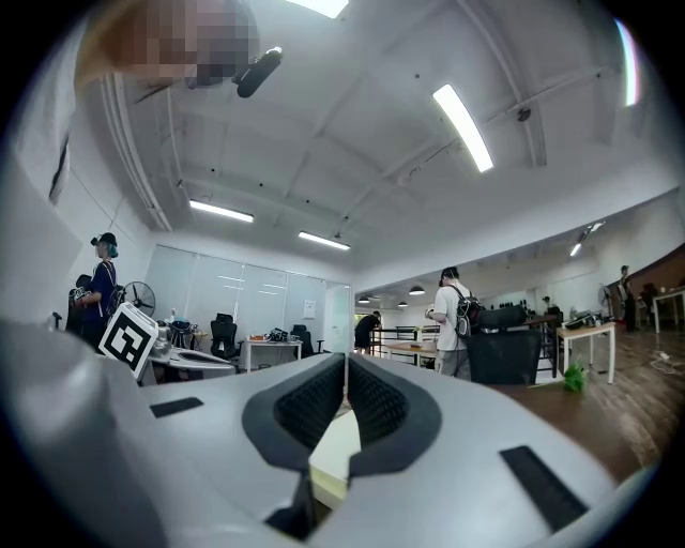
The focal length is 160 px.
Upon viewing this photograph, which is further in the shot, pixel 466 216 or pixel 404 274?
pixel 404 274

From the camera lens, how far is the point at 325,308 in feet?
15.844

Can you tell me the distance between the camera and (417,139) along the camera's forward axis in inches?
78.98

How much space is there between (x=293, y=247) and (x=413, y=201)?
328.5cm

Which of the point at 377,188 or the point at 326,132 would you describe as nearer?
the point at 326,132

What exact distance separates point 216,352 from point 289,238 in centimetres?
325.9

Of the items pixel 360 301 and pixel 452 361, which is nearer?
pixel 452 361

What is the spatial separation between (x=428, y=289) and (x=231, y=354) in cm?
645.1

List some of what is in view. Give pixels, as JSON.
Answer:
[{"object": "folder", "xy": [335, 450]}]

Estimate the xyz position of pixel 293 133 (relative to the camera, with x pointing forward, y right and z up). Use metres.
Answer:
(1.989, -0.817, 2.221)

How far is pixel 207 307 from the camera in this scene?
2.862 m

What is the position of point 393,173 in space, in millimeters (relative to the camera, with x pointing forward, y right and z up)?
(2729, 906, 1926)

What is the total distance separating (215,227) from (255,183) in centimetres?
154.0

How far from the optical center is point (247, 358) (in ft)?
7.612

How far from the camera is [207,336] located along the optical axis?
8.920ft

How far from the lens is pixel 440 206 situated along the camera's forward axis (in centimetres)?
308.3

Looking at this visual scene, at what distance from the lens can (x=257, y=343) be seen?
7.808 ft

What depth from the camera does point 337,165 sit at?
260.3 cm
